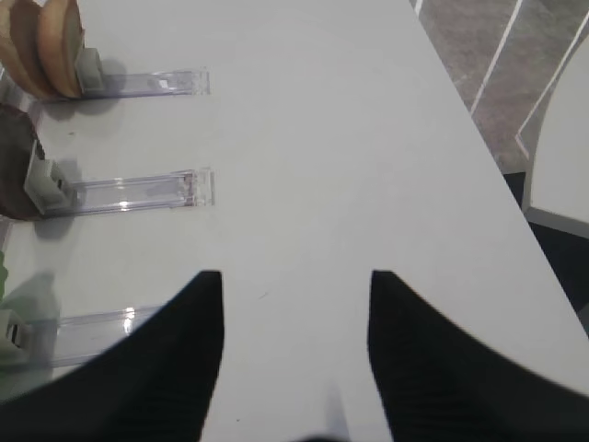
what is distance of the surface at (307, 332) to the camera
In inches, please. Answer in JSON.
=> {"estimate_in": 13.2}
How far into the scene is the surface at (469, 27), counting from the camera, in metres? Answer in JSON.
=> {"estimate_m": 1.895}
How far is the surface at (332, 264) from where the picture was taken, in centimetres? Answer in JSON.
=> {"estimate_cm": 37.1}
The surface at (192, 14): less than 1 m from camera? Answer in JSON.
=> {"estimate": true}
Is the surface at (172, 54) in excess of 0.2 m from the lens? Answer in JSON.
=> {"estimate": true}
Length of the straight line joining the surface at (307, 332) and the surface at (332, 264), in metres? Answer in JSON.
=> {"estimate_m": 0.062}
